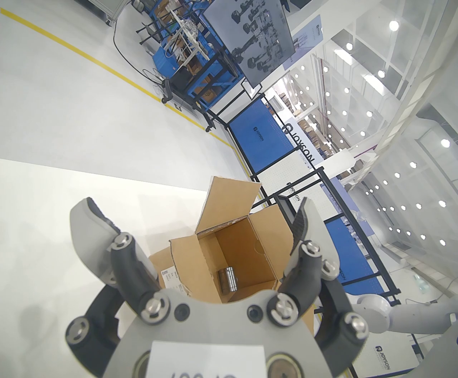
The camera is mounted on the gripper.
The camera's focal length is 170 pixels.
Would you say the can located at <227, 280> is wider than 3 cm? yes
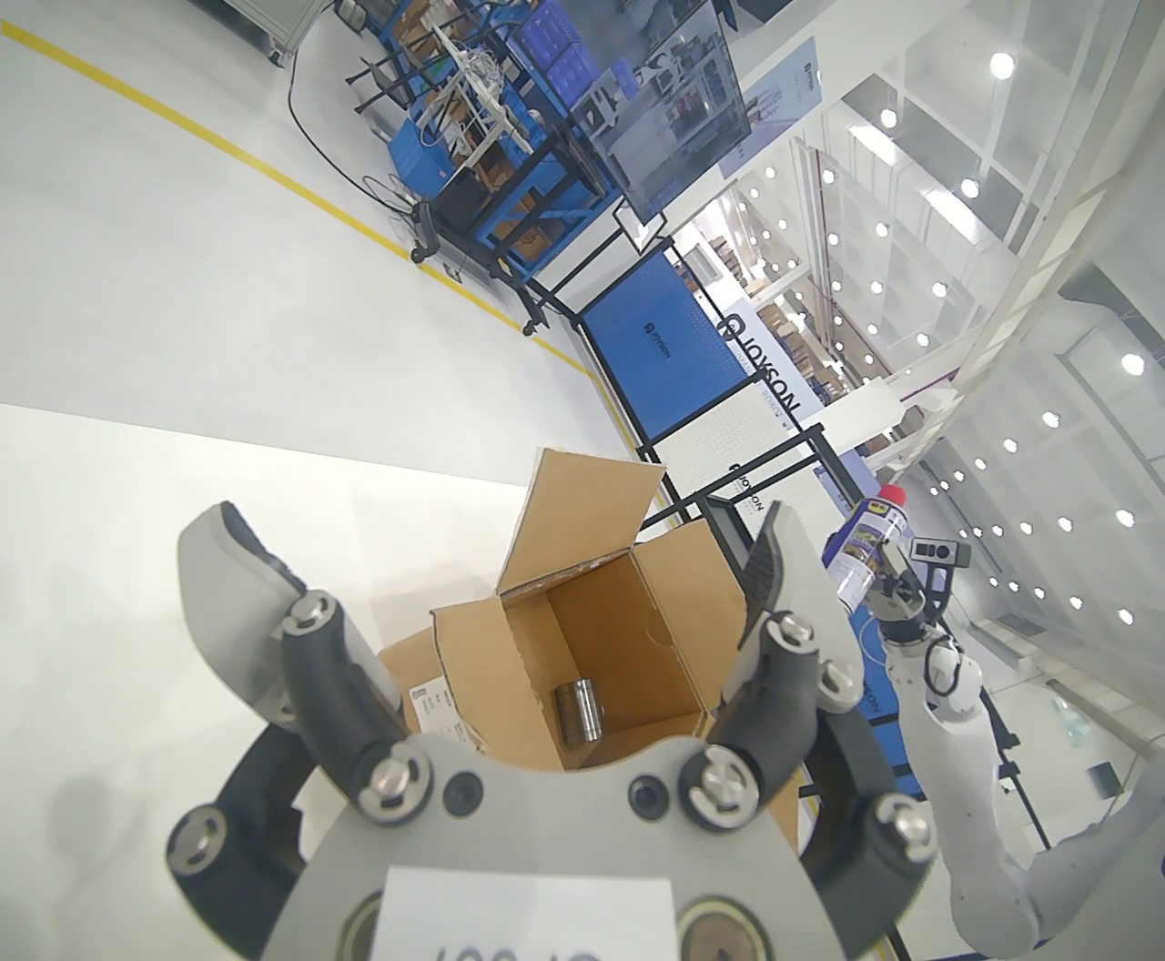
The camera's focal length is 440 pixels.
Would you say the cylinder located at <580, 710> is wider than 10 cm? no
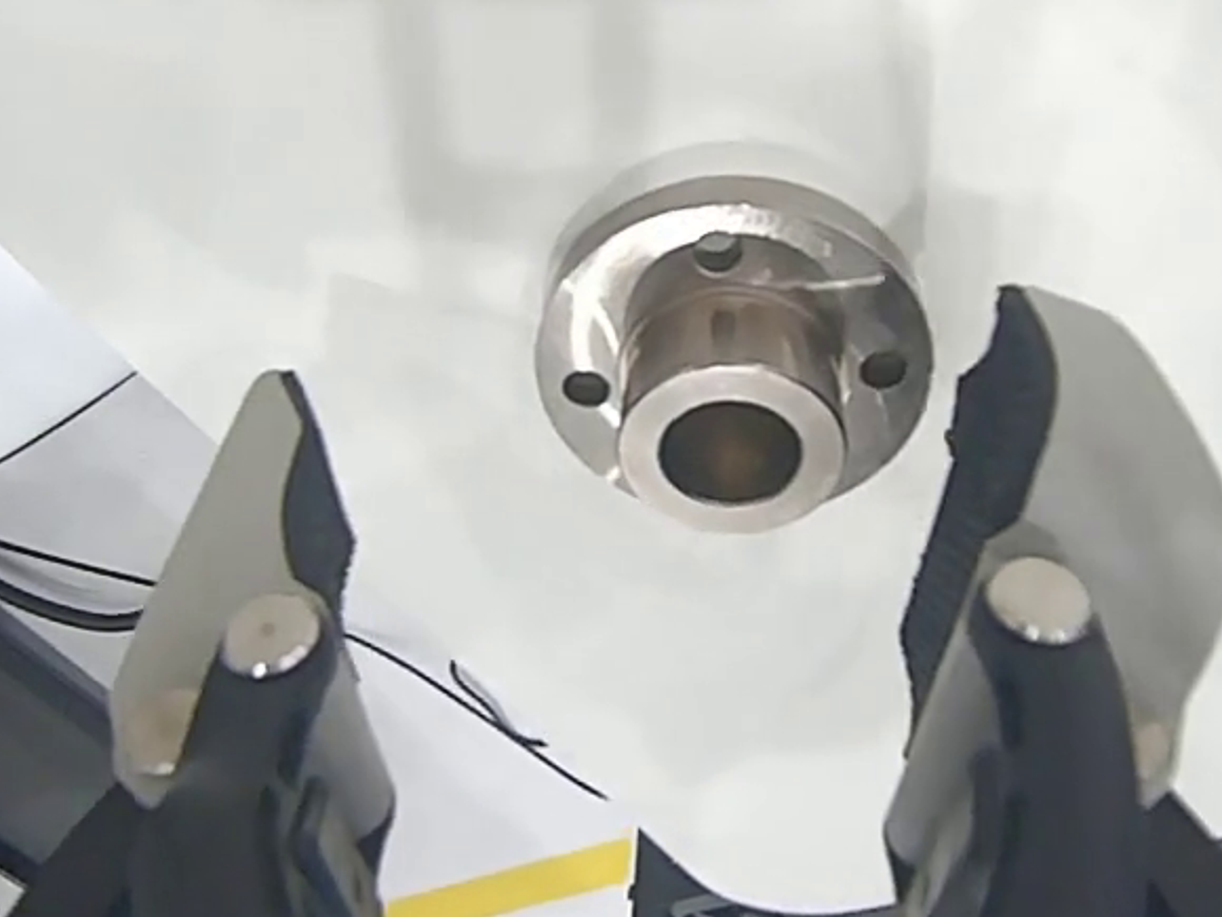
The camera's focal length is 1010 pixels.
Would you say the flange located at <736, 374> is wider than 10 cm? no
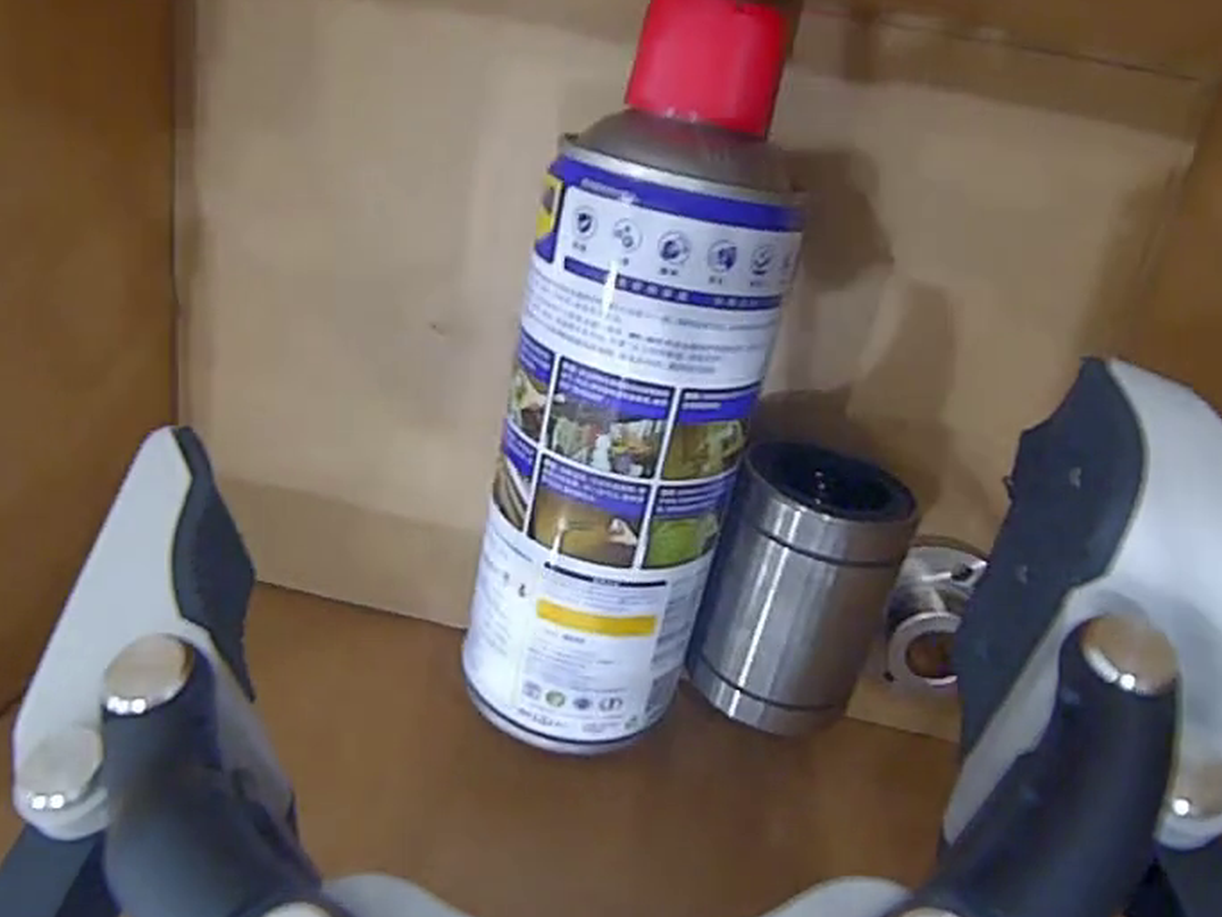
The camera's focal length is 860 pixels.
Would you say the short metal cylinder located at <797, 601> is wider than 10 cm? no
